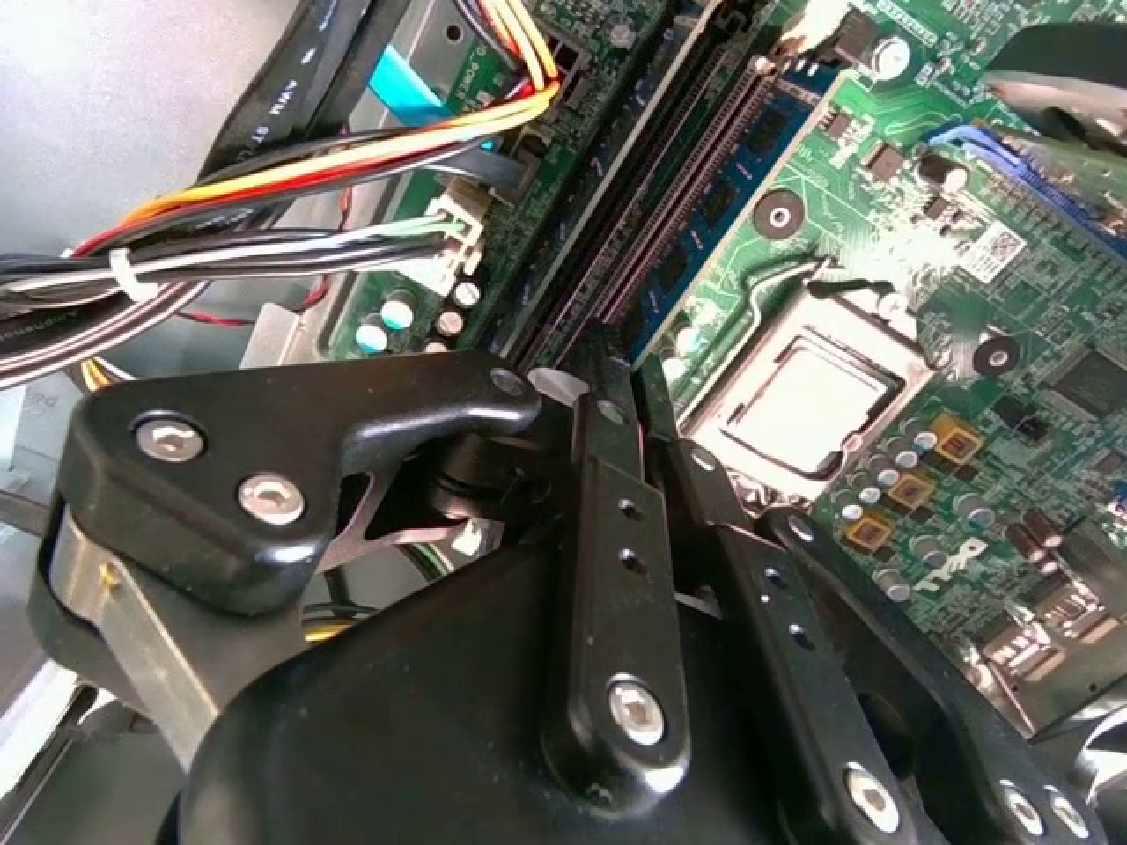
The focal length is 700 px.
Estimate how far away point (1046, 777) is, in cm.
8.4
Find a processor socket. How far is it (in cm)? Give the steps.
Position in the image: (807, 395)
Edge pixels: (739, 472), (877, 319)
Size in pixels = √((877 − 739)² + (472 − 319)²) = 206 px
Real size ≈ 5.5 cm
Depth = focal length × real size ÷ size in pixels = 700 × 5.5 ÷ 206 = 18.7 cm
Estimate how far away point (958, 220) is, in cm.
16.6
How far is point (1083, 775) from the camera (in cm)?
18.1
